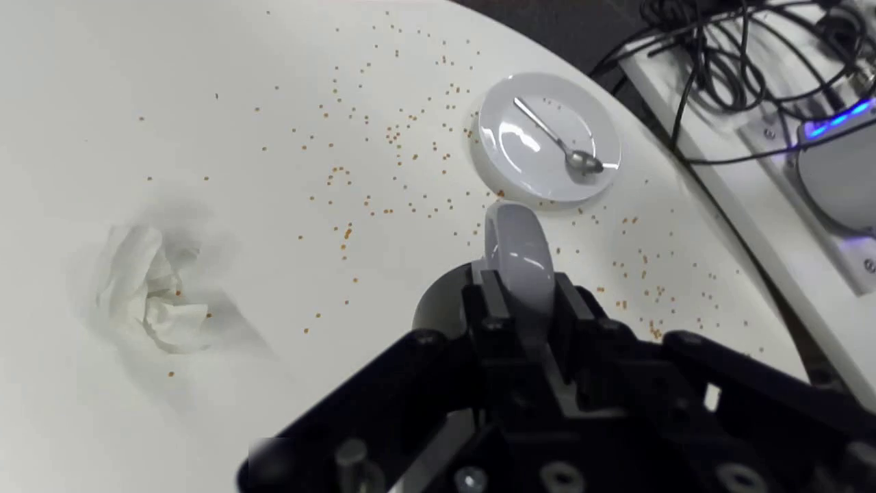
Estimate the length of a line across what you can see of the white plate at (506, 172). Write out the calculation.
Real size: about 19.5 cm
Edges: (475, 116), (620, 169)
Size in pixels = sqrt((620 - 475)^2 + (169 - 116)^2) = 154 px
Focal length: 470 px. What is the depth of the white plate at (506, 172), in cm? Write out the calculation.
Distance from the camera = focal length * real size / size in pixels = 470 * 19.5 / 154 = 59.5 cm
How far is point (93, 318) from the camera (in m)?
0.426
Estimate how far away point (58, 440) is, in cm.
38.9
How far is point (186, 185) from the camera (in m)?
0.485
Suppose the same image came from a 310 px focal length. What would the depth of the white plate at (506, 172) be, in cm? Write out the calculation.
Distance from the camera = focal length * real size / size in pixels = 310 * 19.5 / 154 = 39.3 cm
